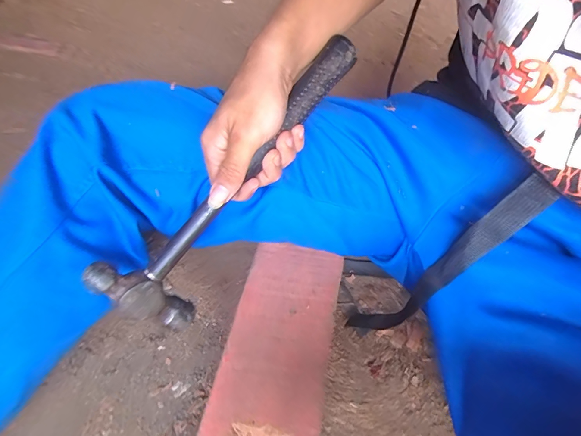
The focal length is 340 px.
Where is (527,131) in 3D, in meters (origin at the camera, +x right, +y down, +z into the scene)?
(0.152, -0.056, 0.219)

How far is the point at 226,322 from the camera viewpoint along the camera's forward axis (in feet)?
1.262

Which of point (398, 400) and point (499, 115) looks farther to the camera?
point (398, 400)

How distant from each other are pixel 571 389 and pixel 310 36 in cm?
32.2

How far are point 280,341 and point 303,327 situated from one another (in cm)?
2.5

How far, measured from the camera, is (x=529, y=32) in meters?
0.188

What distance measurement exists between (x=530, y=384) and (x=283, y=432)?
182mm

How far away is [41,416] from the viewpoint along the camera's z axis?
0.321m

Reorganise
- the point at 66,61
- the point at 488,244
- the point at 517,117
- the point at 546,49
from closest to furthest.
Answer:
the point at 546,49, the point at 517,117, the point at 488,244, the point at 66,61

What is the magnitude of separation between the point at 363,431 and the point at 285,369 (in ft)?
0.329

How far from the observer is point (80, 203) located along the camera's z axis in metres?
0.303

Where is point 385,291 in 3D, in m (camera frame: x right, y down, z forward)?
(0.114, 0.089, 0.412)

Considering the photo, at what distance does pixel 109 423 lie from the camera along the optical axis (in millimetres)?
318

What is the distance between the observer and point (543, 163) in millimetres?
226

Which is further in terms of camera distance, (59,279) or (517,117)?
(59,279)

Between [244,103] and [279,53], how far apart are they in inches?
2.16

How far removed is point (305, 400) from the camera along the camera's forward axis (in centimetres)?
28.7

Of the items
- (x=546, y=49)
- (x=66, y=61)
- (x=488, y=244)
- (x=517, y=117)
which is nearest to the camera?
(x=546, y=49)

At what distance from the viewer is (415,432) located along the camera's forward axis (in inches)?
12.72

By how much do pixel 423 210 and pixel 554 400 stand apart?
16.6 cm

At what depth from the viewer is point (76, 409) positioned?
12.81 inches

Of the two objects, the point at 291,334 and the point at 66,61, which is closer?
the point at 291,334

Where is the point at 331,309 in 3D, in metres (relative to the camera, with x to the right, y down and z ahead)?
(0.041, 0.091, 0.339)
